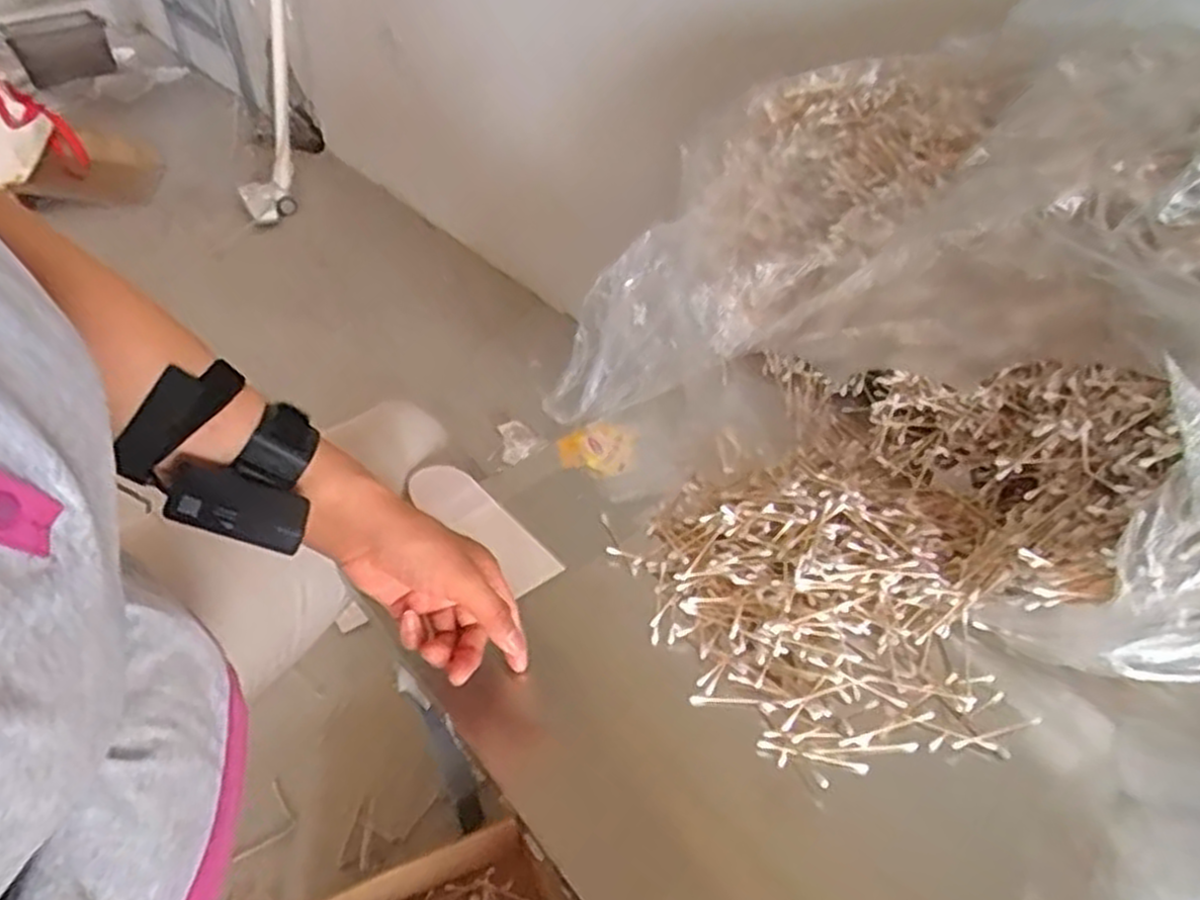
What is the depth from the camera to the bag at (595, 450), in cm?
77.4
